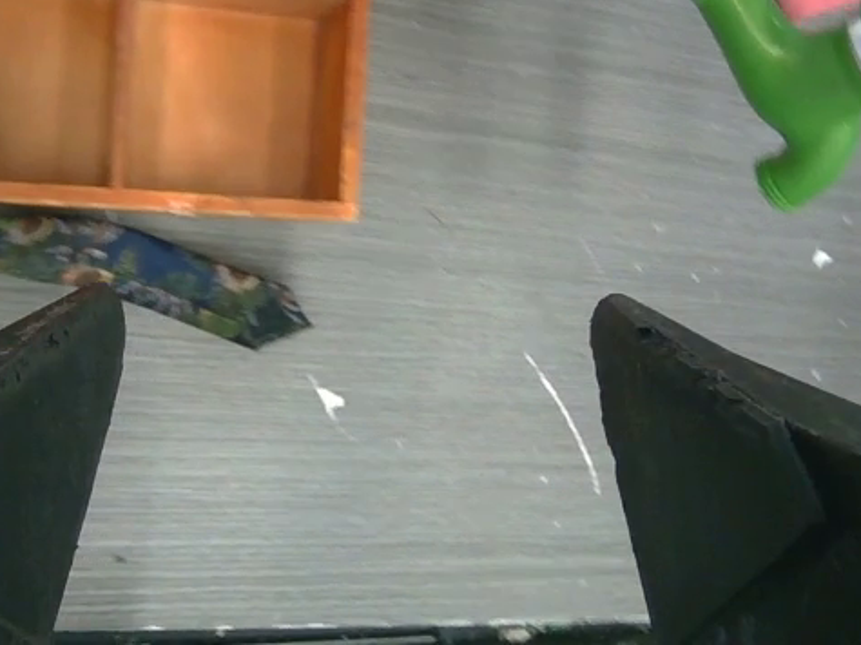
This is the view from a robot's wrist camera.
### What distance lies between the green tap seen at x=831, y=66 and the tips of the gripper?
roughly 16.2 centimeters

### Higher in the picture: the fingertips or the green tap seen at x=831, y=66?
the green tap seen at x=831, y=66

